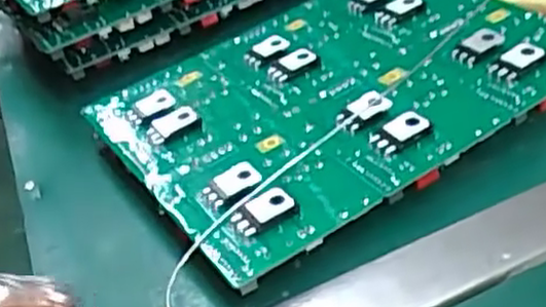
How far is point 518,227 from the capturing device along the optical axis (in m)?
0.296

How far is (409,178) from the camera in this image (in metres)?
0.311

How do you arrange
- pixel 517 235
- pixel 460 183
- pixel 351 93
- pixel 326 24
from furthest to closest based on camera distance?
pixel 326 24
pixel 351 93
pixel 460 183
pixel 517 235

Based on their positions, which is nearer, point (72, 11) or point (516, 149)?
point (516, 149)

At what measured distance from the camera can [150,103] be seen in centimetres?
38.3

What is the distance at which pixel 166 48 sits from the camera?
0.476 meters

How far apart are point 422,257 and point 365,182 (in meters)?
0.038

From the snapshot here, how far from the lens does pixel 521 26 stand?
377 mm

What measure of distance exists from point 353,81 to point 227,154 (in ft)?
0.250

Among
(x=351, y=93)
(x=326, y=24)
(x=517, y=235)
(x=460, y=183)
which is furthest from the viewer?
(x=326, y=24)

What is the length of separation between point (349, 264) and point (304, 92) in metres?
0.105

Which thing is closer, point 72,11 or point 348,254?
point 348,254

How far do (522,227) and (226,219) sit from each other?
0.387 feet

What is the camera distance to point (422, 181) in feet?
1.024

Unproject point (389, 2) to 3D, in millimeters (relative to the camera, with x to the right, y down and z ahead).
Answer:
(67, -87, 424)

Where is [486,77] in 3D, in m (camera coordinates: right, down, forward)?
(0.101, -0.036, 0.350)

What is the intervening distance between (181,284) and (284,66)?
0.137 metres

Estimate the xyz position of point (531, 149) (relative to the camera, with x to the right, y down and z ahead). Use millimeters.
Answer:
(117, -2, 337)

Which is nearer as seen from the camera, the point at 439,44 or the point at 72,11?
the point at 439,44

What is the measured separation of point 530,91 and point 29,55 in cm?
32.0

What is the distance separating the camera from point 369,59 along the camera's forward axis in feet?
1.262

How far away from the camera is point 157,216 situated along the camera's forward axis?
1.135ft

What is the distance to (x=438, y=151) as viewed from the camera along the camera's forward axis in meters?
0.317
